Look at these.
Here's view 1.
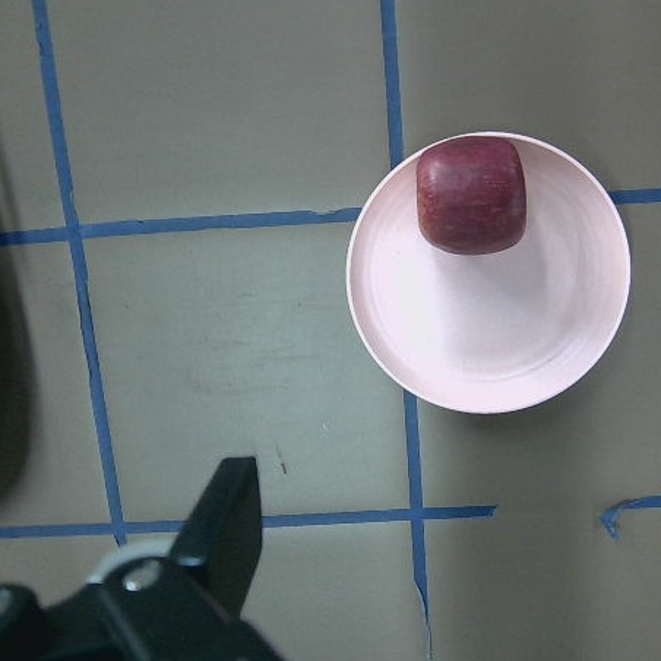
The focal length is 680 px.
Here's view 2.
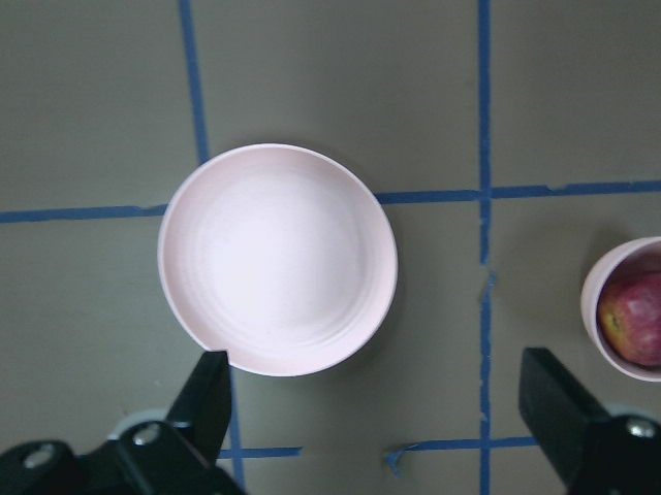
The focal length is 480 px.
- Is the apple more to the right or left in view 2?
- Right
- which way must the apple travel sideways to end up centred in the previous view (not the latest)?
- Left
